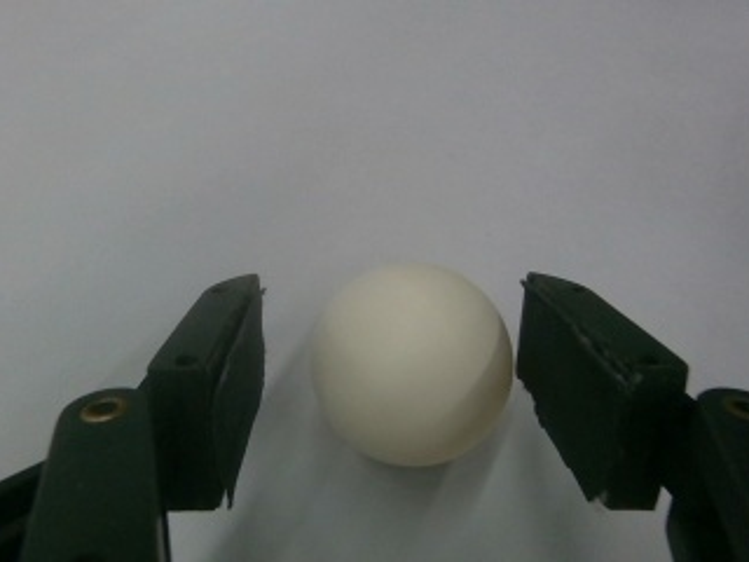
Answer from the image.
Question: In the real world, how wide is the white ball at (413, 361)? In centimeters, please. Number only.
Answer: 3.5

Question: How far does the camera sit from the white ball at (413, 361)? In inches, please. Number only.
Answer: 3.4

